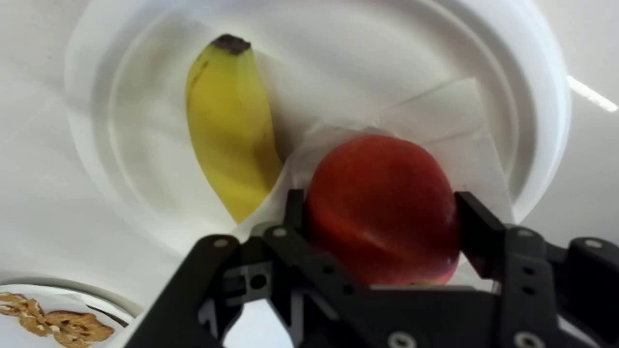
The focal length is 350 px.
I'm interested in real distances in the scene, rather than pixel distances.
### Judging from the image, how far is the point at 348,216 from the point at 116,169?
0.112 m

### What's the depth of the white plate at 539,91 in this frame?
0.137 m

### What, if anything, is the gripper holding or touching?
The gripper is holding a round red object that resembles a tomato or an apple.

### How far is the white plate at 539,91 located from the tomato at 384,193?
0.071 m

### Check: the tomato at 384,193 nearer than 0.2 m to camera?
yes

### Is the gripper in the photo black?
Yes, it is mostly black.

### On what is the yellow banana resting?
The banana is resting on a white plate.

